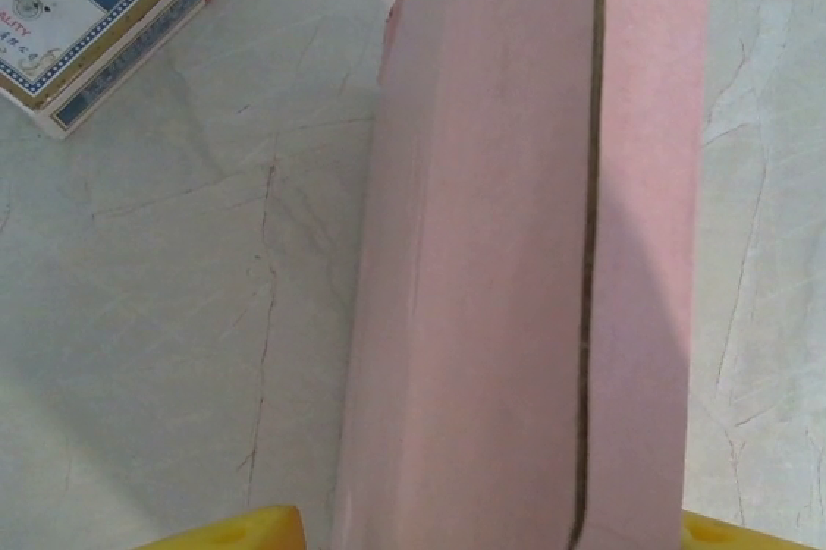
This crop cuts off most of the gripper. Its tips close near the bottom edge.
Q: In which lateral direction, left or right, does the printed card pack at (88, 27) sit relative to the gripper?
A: left
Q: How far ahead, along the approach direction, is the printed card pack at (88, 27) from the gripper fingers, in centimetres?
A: approximately 12.6 centimetres
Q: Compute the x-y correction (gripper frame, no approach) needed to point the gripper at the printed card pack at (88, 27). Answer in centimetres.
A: 11.3 centimetres to the left, then 7.6 centimetres up
